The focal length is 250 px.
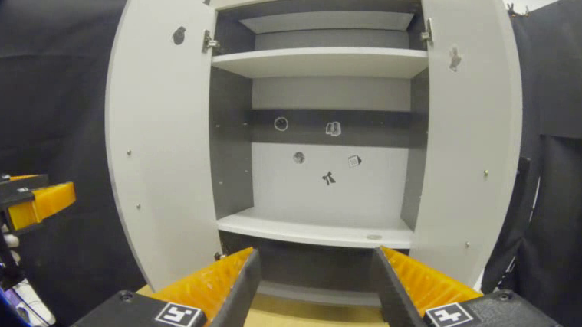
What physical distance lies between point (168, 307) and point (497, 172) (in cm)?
27.7

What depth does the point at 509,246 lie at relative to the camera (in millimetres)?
820

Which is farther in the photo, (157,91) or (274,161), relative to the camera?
(274,161)

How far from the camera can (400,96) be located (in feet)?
2.27

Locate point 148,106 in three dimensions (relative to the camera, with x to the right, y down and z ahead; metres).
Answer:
(-0.239, -0.105, 0.350)

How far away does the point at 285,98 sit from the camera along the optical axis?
2.631ft

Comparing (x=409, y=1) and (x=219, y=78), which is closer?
(x=409, y=1)

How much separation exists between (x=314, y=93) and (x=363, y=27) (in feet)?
0.97

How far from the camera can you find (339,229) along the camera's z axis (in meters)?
0.63

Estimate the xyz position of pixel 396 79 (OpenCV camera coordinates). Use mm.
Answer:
(324, -300, 676)

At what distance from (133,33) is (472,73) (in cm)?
47.9

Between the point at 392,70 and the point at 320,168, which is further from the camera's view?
the point at 320,168

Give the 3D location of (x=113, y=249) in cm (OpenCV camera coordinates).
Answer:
(-86.3, 46.5, 88.2)

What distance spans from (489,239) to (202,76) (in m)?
0.58

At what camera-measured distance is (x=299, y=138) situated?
2.703ft

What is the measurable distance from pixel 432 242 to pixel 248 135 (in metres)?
0.67

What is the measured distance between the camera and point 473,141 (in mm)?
236

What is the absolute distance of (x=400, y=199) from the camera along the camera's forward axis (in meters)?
0.77

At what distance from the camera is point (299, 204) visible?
875mm

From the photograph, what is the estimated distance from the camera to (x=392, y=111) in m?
0.72

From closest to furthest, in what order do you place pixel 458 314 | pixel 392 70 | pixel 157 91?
1. pixel 458 314
2. pixel 157 91
3. pixel 392 70

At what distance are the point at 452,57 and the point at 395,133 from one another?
475 mm

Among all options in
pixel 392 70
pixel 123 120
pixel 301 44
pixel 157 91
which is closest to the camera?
pixel 123 120
